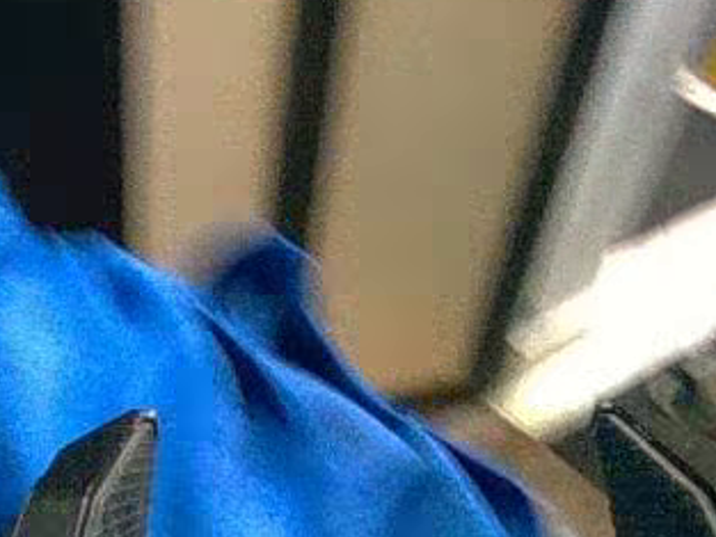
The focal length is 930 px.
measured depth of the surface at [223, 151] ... 80 cm.
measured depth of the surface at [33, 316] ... 17 cm.
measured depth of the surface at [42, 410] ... 15 cm.
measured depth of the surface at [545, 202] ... 104 cm.
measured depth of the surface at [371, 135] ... 86 cm.
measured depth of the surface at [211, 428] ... 16 cm.
